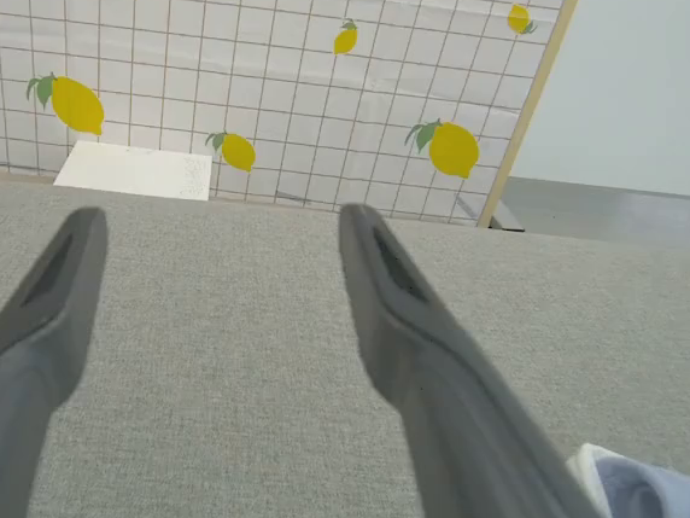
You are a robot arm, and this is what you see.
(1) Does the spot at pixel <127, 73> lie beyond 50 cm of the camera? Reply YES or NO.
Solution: YES
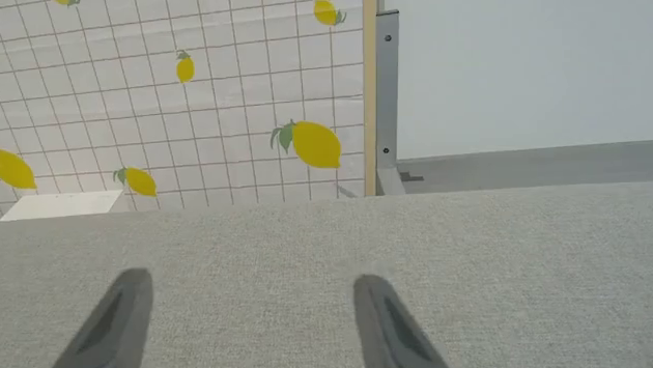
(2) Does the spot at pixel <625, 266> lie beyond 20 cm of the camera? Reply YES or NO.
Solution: YES
